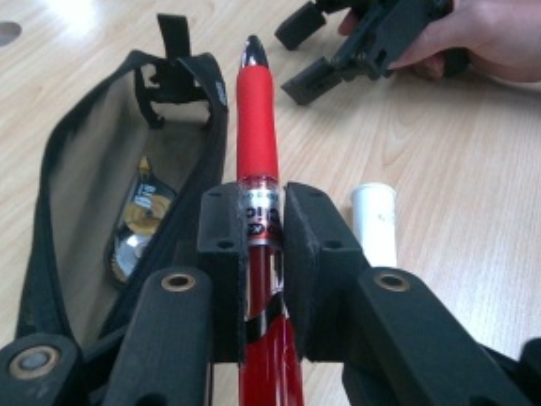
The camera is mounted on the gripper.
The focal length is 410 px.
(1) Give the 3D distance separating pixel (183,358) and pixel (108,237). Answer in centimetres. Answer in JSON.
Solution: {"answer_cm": 21.0}
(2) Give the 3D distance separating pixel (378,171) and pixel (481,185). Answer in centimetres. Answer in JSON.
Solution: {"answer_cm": 6.7}
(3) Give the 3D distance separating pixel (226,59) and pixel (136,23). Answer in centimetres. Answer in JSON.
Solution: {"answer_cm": 11.0}
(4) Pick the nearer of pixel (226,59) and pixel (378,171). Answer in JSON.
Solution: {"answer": "pixel (378,171)"}
